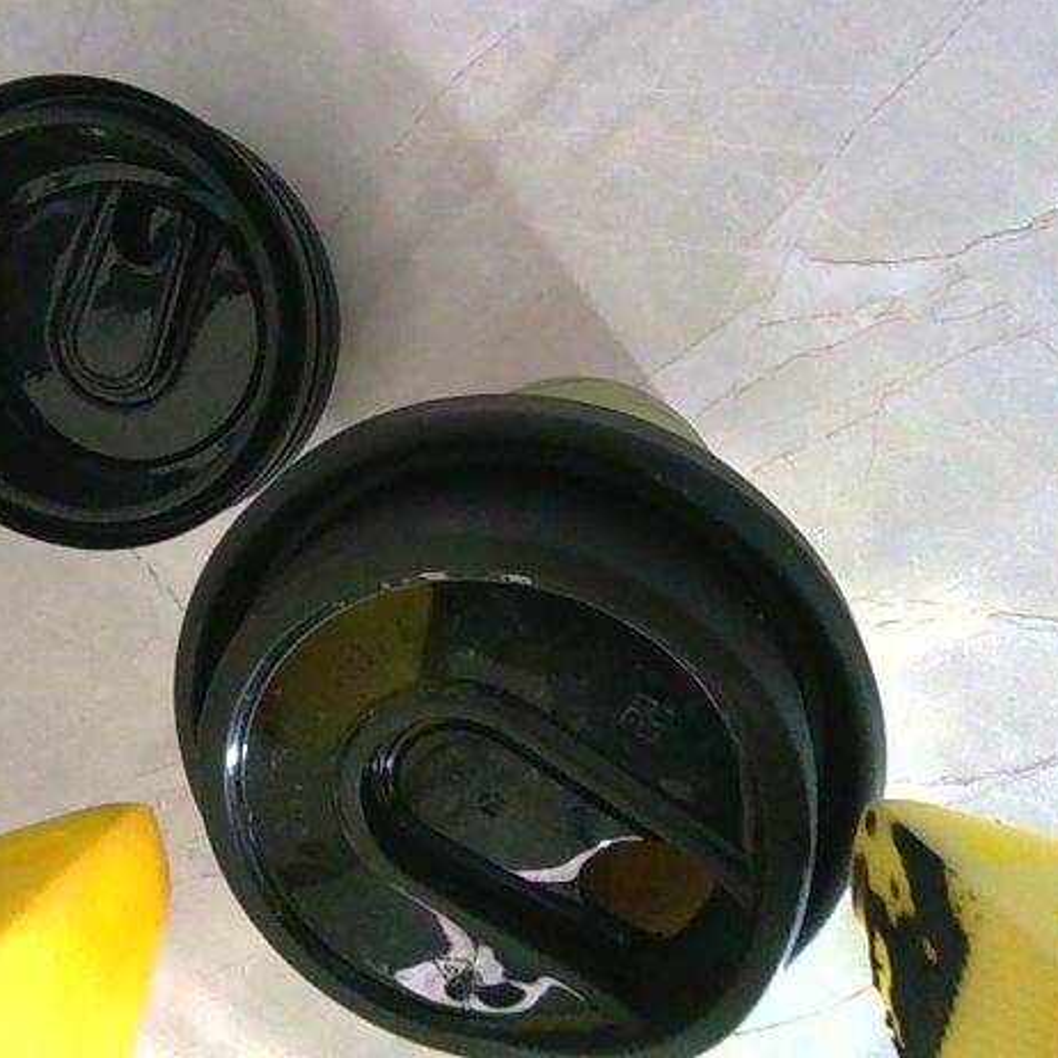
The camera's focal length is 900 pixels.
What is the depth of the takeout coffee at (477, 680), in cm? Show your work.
True span ≈ 7.5 cm
Edge pixels: (276, 479), (773, 976)
Span in pixels = √((773 - 276)² + (976 - 479)²) = 703 px
Depth = focal length · true span / span in pixels = 900 · 7.5 / 703 = 9.6 cm
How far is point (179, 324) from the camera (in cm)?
19.0
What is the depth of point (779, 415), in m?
0.201
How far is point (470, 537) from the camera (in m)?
0.085
